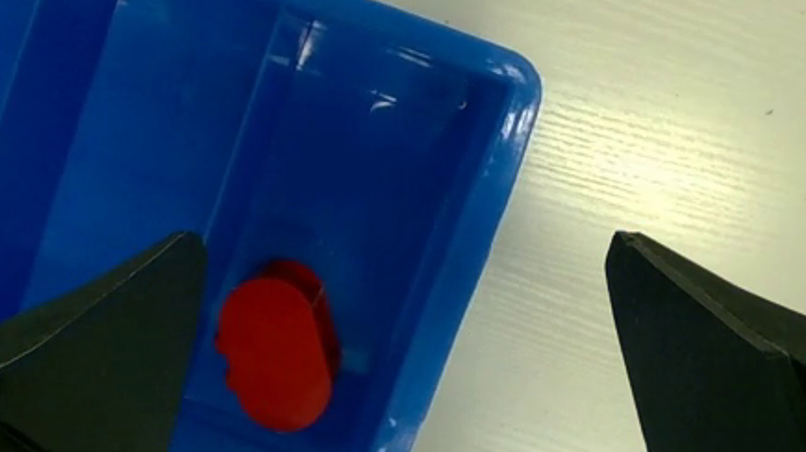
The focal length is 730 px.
the blue tray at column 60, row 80 side relative to gripper (left/right): Left
sensor-to-blue tray distance: 287mm
